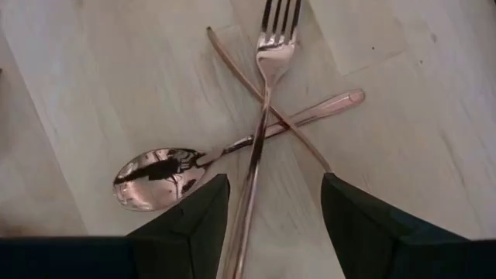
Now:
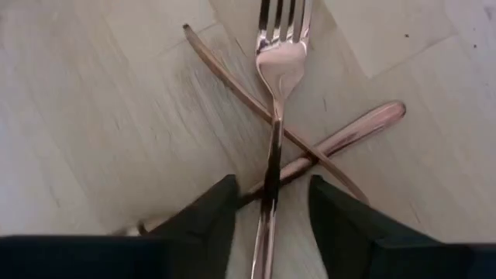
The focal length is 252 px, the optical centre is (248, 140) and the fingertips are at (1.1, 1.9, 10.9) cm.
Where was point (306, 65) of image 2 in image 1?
[293, 61]
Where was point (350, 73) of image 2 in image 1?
[328, 70]
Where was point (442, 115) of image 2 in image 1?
[391, 105]
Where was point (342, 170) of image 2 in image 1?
[308, 136]
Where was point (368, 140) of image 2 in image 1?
[332, 116]
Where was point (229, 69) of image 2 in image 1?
[237, 61]
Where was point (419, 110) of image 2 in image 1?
[375, 99]
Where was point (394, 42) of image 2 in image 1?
[363, 51]
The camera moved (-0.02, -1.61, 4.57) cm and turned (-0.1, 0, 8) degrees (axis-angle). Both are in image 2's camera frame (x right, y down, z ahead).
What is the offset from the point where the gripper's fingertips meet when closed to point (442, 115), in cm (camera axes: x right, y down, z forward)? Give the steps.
In image 1: (391, 105)
Lens distortion: small
Without the rotation = (391, 105) rotated by (0.1, 0, -8) degrees = (385, 85)
Shift in x = 385 - 442 = -57 px
Pixels from centre = 385 - 248 = 137 px
Depth = (focal length × move right - pixels from centre × move ahead) / shift = (252 × (-0.02) - 137 × 4.57) / (-57) = (-5.04 - 626.09) / (-57) = -631.13 / (-57) = 11.1 cm
Right of the camera ≈ 8.7 cm
Down from the camera ≈ -1.2 cm
From the fingertips = (right, down, depth) - fingertips = (8.7, -1.2, 11.1) - (1.1, 1.9, 10.9) = (7.6, -3.1, 0.2) cm
Between the fingers? no
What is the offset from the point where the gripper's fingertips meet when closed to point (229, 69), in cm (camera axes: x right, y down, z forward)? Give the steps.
In image 1: (237, 61)
Lens distortion: small
Without the rotation = (237, 61) rotated by (0.1, 0, -8) degrees = (226, 63)
Shift in y = 63 - 69 = -6 px, too small to triangulate
Depth ≈ 11.6 cm
Right of the camera = (x - centre x) × depth / focal length = (229 - 248) × 11.6 / 252 = -0.9 cm
Down from the camera = (y - centre y) × depth / focal length = (69 - 140) × 11.6 / 252 = -3.3 cm
From the fingertips = (right, down, depth) - fingertips = (-0.9, -3.3, 11.6) - (1.1, 1.9, 10.9) = (-2.0, -5.2, 0.7) cm
Between the fingers? no
